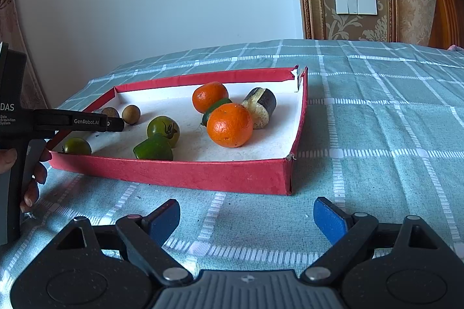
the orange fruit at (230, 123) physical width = 4.3 cm
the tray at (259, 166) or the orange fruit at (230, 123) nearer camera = The tray
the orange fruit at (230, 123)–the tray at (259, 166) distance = 6.9 cm
